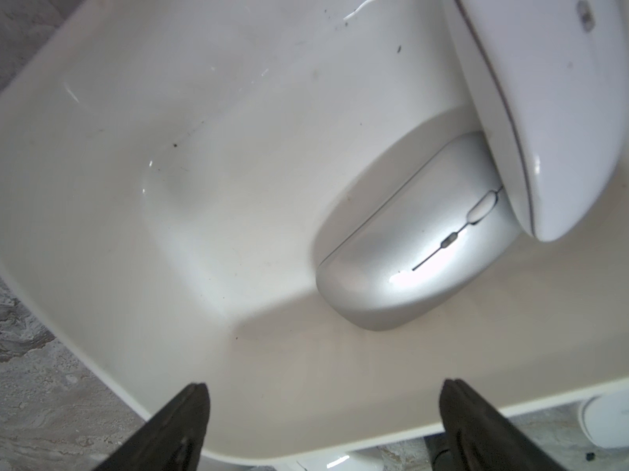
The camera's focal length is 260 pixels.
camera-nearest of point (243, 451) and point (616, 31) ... Point (616, 31)
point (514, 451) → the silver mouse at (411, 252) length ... 8 cm
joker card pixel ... Can't see any joker card
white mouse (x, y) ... (546, 102)
